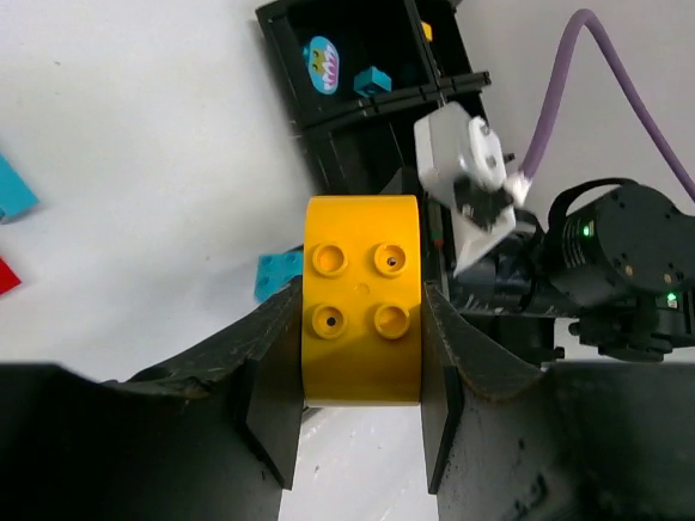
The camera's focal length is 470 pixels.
If something moved straight from the lens to each object at the same pace, which trip, to the yellow brick at 360,347 or the cyan lego at 278,269, would be quicker? Answer: the yellow brick
Consider two claims. First: the cyan lego at 278,269 is farther from the lens than the yellow brick at 360,347. Second: the yellow brick at 360,347 is farther from the lens than the cyan lego at 278,269. Which one is correct, the first claim or the second claim? Answer: the first claim
